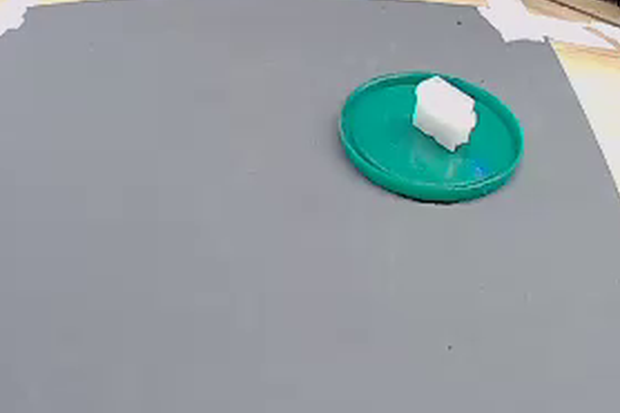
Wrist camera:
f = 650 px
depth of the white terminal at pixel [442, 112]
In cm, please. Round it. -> Somewhere near 28 centimeters.
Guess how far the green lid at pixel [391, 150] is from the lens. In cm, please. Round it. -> 28 centimeters.
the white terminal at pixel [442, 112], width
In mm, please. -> 30 millimeters
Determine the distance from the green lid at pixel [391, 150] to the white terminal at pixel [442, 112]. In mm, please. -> 29 millimeters or so.
